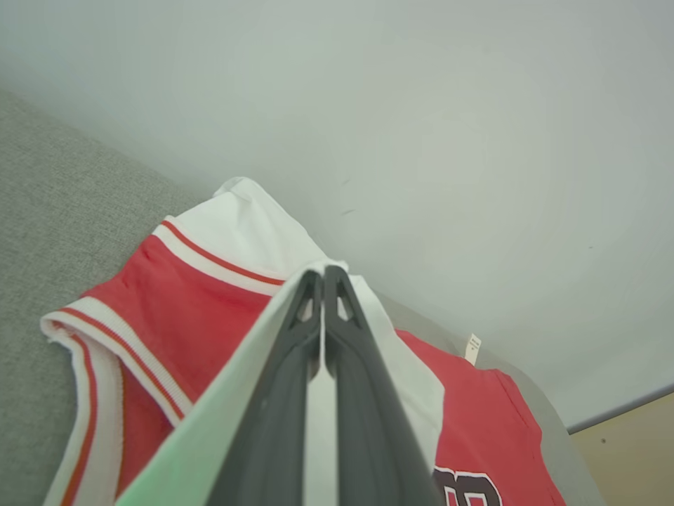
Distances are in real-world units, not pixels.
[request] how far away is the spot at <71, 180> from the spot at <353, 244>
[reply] 0.358 m
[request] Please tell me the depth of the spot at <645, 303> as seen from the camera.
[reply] 0.681 m
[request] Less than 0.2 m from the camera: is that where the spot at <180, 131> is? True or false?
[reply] False
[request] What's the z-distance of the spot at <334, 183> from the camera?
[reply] 0.436 m
